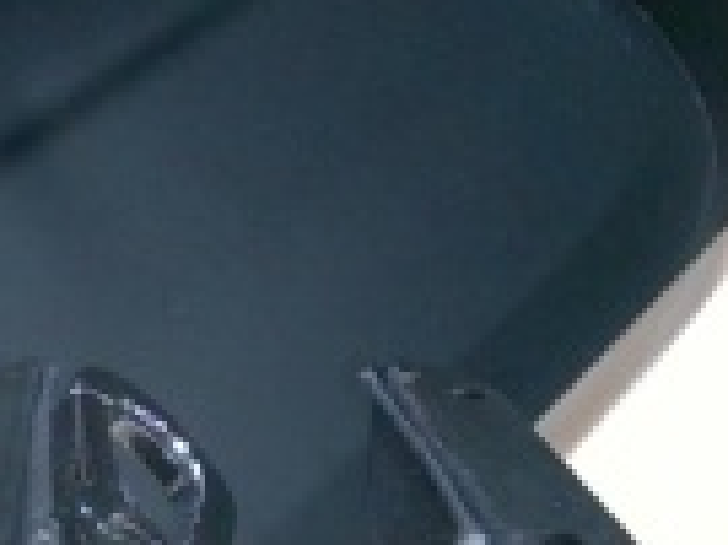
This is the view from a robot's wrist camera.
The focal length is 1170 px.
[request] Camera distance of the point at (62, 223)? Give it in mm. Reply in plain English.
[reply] The point at (62, 223) appears at a camera distance of 213 millimeters.
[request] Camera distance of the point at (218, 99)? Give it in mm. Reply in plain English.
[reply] The point at (218, 99) appears at a camera distance of 247 millimeters.
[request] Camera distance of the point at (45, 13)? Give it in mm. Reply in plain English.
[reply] The point at (45, 13) appears at a camera distance of 247 millimeters.
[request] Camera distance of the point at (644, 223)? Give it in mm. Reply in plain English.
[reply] The point at (644, 223) appears at a camera distance of 265 millimeters.
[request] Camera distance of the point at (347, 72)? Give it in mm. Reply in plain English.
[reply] The point at (347, 72) appears at a camera distance of 264 millimeters.
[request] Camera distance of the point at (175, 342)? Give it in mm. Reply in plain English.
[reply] The point at (175, 342) appears at a camera distance of 205 millimeters.
